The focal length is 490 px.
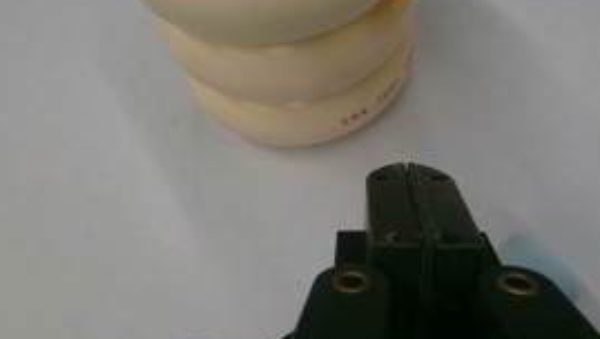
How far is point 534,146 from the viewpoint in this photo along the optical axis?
196mm

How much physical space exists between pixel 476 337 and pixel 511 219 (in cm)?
12.8

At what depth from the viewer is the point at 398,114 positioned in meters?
0.213

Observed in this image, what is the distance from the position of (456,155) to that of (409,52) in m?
0.048

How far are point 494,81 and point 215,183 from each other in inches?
5.21

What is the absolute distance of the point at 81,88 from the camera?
0.246 m

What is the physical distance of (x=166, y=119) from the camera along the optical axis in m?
0.231

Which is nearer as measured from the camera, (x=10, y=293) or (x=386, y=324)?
(x=386, y=324)

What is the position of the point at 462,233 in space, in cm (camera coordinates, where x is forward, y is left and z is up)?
(7.6, -2.6, -1.0)

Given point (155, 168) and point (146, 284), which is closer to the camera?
point (146, 284)

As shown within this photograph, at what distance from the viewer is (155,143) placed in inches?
8.87

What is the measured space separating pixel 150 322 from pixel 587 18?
237 mm

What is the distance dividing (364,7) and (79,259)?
15.0cm

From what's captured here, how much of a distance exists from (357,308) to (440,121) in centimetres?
15.8

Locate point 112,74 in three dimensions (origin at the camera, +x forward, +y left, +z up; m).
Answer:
(0.247, 0.090, 0.046)

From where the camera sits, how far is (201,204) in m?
0.208

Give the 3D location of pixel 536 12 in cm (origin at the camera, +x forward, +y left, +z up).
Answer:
(22.6, -11.6, 7.8)

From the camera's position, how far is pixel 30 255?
21.1 cm

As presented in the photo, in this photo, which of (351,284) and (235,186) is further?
(235,186)

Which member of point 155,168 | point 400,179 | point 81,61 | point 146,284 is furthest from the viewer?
point 81,61

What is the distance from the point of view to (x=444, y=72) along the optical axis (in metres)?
0.219

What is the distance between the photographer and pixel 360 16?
0.503 feet

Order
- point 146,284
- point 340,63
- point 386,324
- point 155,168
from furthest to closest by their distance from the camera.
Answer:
point 155,168, point 146,284, point 340,63, point 386,324
